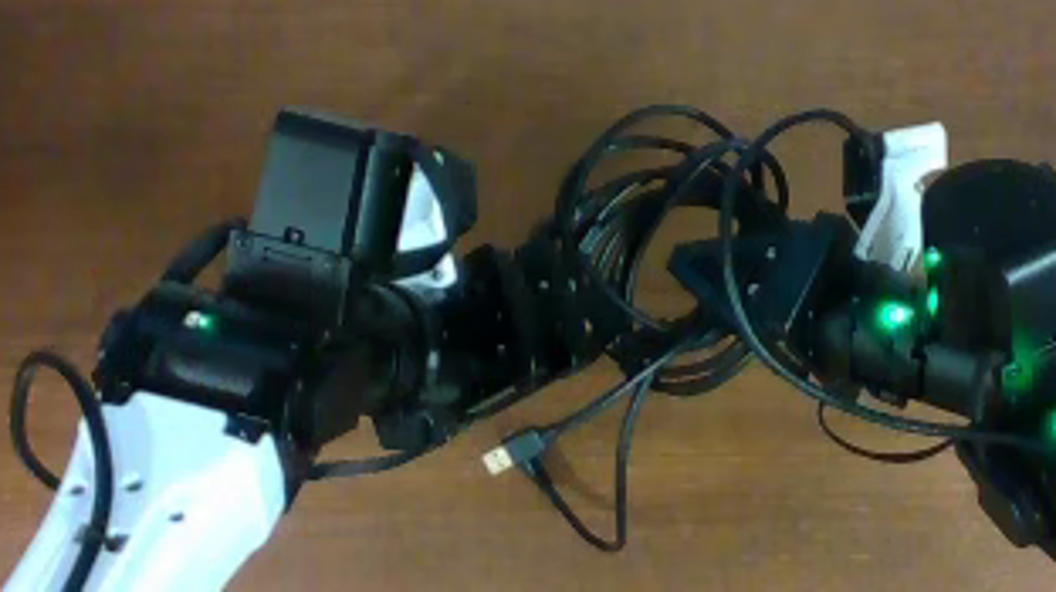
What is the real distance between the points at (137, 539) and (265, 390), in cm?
6.9
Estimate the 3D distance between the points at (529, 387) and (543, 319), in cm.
3.2
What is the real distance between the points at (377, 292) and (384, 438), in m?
0.10
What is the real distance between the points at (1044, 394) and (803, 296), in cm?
11.6
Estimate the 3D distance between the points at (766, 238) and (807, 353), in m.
0.07
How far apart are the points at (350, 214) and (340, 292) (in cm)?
3.1
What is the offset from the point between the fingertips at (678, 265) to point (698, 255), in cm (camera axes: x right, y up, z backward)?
1.0, 0.5, 1.1
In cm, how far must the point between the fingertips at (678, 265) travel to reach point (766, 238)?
5.7
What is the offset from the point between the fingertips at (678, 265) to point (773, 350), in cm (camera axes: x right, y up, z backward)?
4.2, -4.3, 7.3
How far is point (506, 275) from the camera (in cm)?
69.0
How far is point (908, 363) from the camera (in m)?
0.70
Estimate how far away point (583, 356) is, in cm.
69.2
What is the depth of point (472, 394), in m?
0.70
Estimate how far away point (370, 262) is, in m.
0.62
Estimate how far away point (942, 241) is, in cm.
62.7
